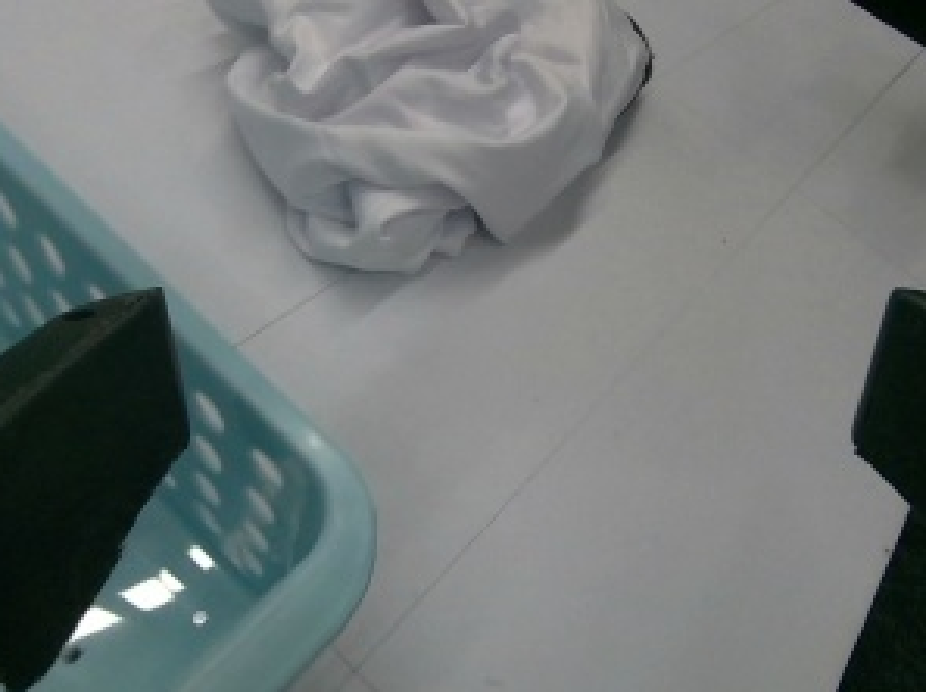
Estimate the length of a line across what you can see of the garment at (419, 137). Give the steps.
Physical size ≈ 13.1 cm
Edge pixels: (244, 137), (609, 137)
Size in the image = 609 − 244 = 365 px
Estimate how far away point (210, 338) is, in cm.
11.3
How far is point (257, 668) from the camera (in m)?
0.09
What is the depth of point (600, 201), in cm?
29.1
